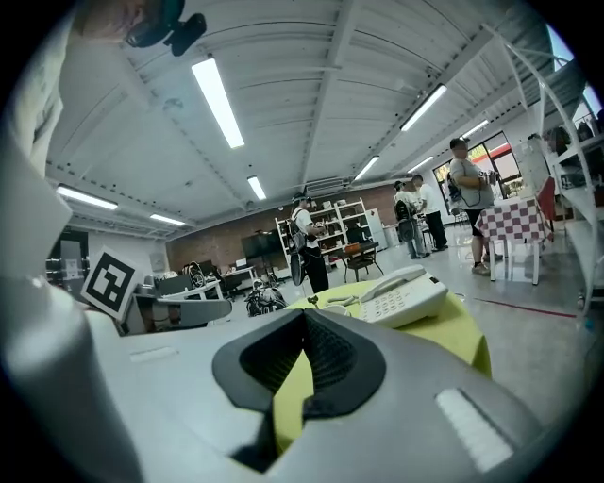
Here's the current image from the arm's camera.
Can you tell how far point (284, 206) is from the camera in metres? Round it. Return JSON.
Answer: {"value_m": 4.3}
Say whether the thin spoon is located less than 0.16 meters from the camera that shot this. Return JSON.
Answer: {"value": null}
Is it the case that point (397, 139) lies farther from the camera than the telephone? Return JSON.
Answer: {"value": true}
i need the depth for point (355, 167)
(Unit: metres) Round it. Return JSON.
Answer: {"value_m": 3.7}
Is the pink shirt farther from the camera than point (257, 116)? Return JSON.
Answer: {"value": null}
